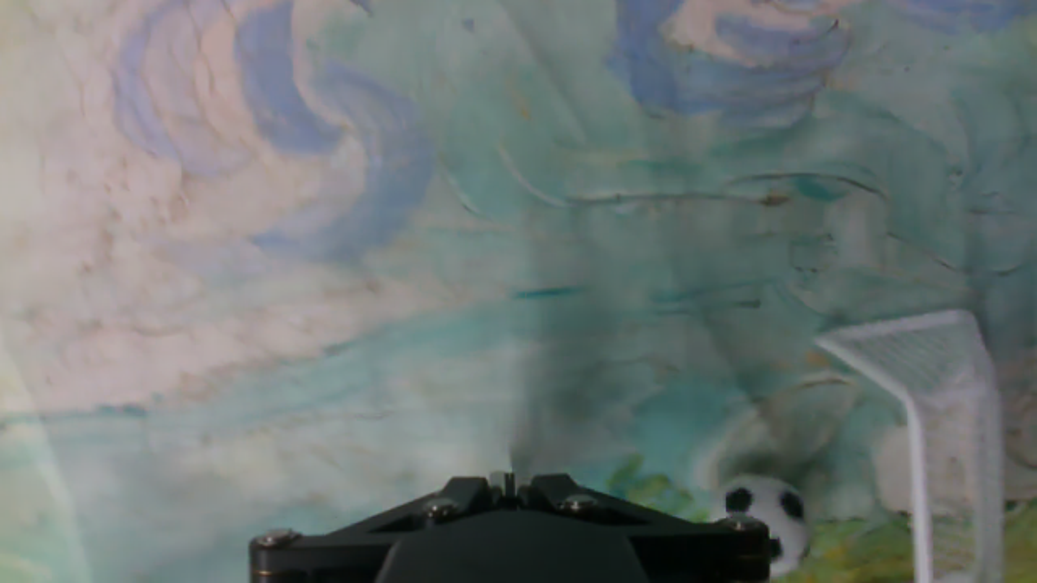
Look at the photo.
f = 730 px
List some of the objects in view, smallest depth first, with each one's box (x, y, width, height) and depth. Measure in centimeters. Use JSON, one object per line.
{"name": "white toy soccer goal", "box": [817, 311, 188, 272], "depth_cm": 22.2}
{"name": "black and white soccer ball", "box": [711, 474, 99, 104], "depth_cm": 24.3}

